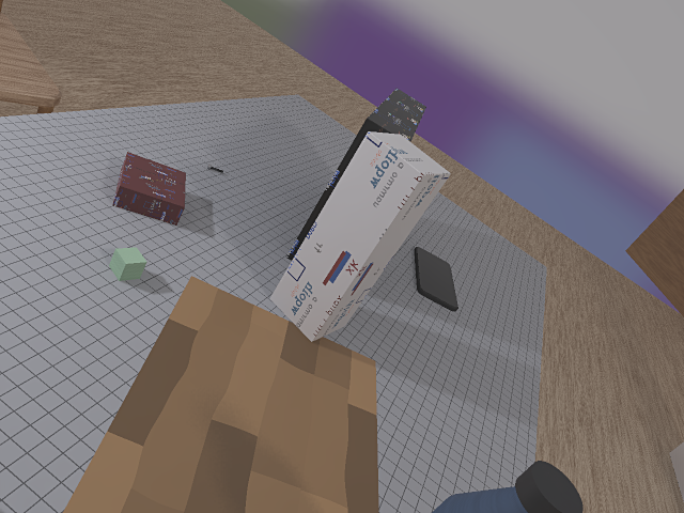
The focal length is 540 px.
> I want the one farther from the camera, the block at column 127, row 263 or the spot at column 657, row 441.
spot at column 657, row 441
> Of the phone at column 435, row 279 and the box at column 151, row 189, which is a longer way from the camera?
phone
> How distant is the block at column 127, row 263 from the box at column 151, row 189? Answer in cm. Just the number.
13.4
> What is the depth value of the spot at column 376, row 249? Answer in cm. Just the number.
52.9
